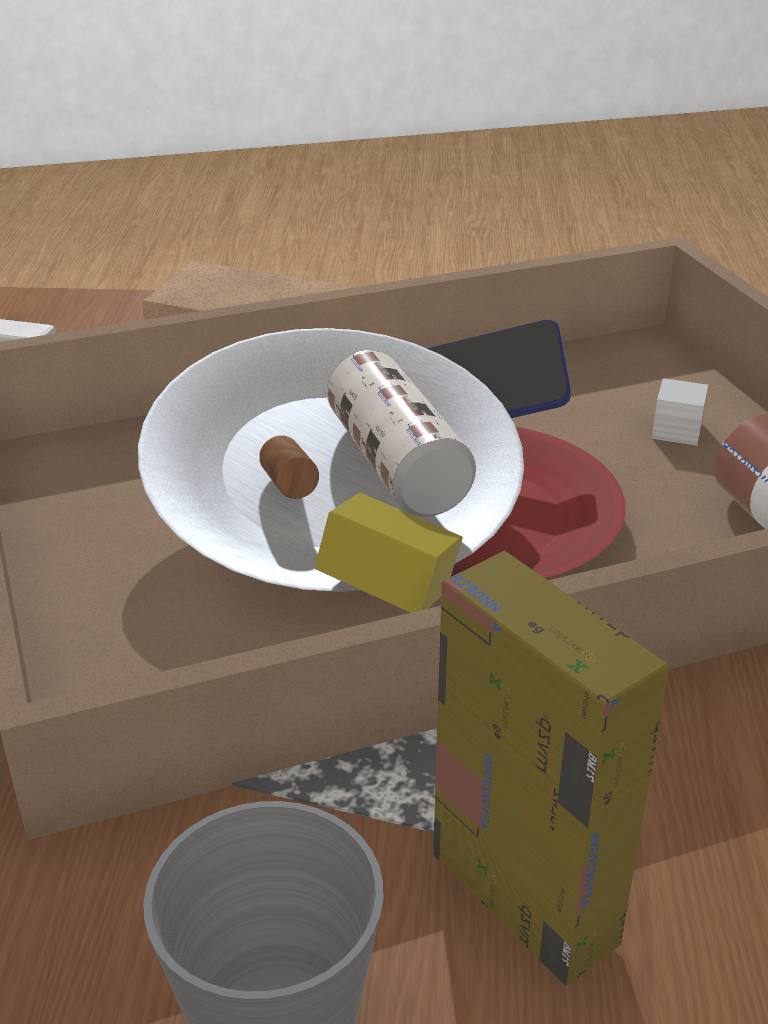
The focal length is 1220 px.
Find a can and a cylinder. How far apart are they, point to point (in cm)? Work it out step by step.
Can: pixel (401, 434), depth: about 72.4 cm
Cylinder: pixel (289, 467), depth: about 74.8 cm
Difference in the image plane: about 7.1 cm
Depth difference = 74.8 - 72.4 = 2.4 cm
Total distance = sqrt(difference in the image plane^2 + depth difference^2) = sqrt(7.1^2 + 2.4^2) = 7.5 cm
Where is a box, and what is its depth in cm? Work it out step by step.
Location: (387, 552)
Edges: (368, 593), (403, 512)
Span in the image = sqrt((403 - 368)^2 + (593 - 512)^2) = 88 px
True span: about 5.1 cm
Distance from the camera = focal length * true span / span in the image = 1220 * 5.1 / 88 = 70.7 cm
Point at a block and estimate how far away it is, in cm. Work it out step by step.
Location: (679, 411)
Edges: (675, 441), (684, 381)
Span in the image = sqrt((684 - 675)^2 + (441 - 381)^2) = 61 px
True span: about 4.5 cm
Distance from the camera = focal length * true span / span in the image = 1220 * 4.5 / 61 = 90.0 cm
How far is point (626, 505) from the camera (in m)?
0.834
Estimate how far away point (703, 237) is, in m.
3.373
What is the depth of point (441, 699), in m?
0.529
